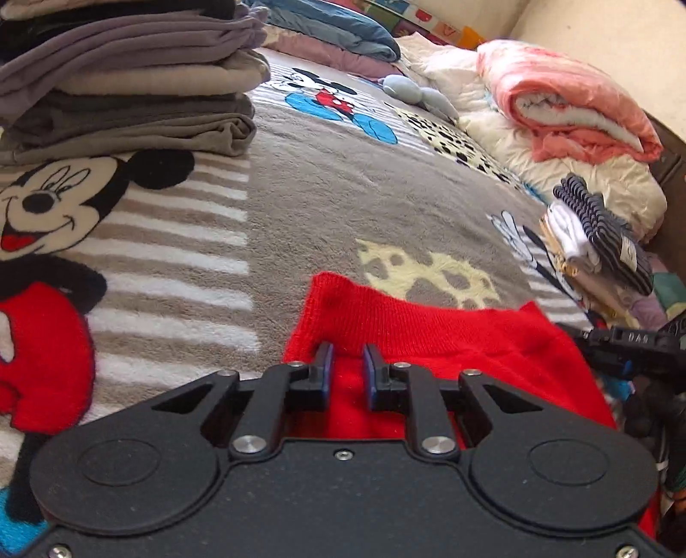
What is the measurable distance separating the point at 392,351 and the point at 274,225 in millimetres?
109

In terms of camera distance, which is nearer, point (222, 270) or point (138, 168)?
point (222, 270)

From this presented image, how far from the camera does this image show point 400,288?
21.8 cm

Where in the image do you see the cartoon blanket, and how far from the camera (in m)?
[343, 180], 0.287 m

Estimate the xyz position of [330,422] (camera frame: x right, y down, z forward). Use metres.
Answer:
(-0.006, 0.060, 0.123)

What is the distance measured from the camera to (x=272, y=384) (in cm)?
8.7

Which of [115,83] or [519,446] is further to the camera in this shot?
[115,83]

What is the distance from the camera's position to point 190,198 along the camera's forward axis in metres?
0.187

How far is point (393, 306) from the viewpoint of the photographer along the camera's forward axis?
0.187 metres

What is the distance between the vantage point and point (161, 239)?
156mm

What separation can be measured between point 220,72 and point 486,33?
1.795 meters

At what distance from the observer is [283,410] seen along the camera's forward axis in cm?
7.5

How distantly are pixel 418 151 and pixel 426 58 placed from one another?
35.50 inches

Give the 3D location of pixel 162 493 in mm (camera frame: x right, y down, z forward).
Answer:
(-33, 39, 41)

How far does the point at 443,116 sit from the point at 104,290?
965mm

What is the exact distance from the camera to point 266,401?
7.8cm

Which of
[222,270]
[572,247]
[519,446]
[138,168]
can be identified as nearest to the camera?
[519,446]

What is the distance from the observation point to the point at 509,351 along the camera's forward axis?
0.662ft
